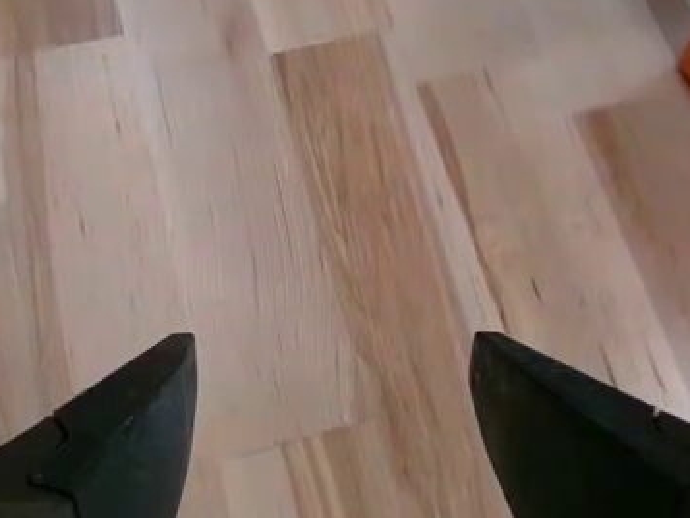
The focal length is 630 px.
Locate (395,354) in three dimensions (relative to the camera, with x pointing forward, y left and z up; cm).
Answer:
(18.1, -1.4, -2.7)

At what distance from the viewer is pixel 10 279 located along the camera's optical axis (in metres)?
0.172

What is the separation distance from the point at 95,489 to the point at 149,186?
0.137 m

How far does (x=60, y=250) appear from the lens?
176 mm

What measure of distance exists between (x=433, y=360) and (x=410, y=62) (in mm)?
97

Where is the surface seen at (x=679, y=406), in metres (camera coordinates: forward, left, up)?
(0.189, -0.094, -0.042)

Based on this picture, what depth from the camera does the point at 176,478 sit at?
9.0cm

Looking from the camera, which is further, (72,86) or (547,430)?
(72,86)

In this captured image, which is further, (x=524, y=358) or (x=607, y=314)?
(x=607, y=314)

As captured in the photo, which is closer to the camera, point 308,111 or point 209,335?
point 209,335

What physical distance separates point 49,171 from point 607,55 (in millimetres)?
187

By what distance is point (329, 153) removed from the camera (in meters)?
0.197

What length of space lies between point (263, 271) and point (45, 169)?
74mm

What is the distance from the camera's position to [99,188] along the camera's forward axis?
183 mm

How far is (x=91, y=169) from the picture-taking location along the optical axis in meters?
0.185

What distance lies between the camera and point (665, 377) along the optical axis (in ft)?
0.625

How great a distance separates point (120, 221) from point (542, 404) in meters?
0.136

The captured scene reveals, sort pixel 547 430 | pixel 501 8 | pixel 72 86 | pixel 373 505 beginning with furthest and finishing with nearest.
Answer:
pixel 501 8, pixel 72 86, pixel 373 505, pixel 547 430

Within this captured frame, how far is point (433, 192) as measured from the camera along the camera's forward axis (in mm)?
198

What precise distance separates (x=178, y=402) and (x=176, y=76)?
0.450 ft

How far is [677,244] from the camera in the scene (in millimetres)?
204

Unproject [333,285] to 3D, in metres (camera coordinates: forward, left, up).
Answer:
(0.185, 0.004, -0.008)

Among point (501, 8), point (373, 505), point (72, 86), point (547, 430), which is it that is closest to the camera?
point (547, 430)
